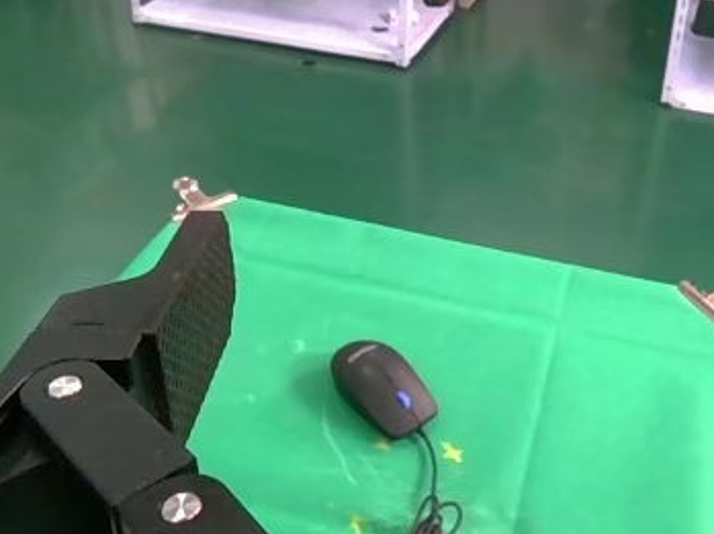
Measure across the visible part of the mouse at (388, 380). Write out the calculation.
Actual span ≈ 5.8 cm
Edges: (358, 411), (407, 362)
Span in the image = √((407 - 358)² + (411 - 362)²) = 69 px
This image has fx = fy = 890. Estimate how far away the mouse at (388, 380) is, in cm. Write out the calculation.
Depth = focal length × actual span / span in the image = 890 × 5.8 / 69 = 74.8 cm
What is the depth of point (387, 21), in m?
2.85
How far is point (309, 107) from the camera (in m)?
2.44
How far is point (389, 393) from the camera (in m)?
0.74
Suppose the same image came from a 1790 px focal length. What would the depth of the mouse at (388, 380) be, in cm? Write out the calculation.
Depth = focal length × actual span / span in the image = 1790 × 5.8 / 69 = 150.5 cm
